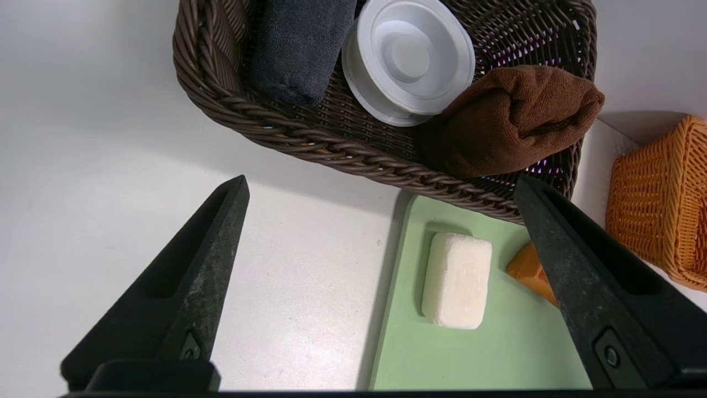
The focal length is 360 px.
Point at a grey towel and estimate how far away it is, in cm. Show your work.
Pixel: (305, 25)
Opposite edges: (258, 33), (337, 56)
Size in the image = √((337 − 258)² + (56 − 33)²) = 82 px
Real size ≈ 5.3 cm
Distance from the camera = focal length × real size ÷ size in the image = 360 × 5.3 ÷ 82 = 23.3 cm
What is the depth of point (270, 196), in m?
0.281
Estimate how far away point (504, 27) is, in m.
0.328
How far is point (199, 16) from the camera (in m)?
0.168
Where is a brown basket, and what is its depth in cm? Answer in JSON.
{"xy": [656, 208], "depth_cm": 40.9}
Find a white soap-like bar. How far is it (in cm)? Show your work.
Pixel: (455, 292)
Opposite edges: (450, 327), (463, 235)
Size in the image = √((463 − 450)² + (327 − 235)²) = 93 px
Real size ≈ 8.3 cm
Distance from the camera = focal length × real size ÷ size in the image = 360 × 8.3 ÷ 93 = 32.1 cm
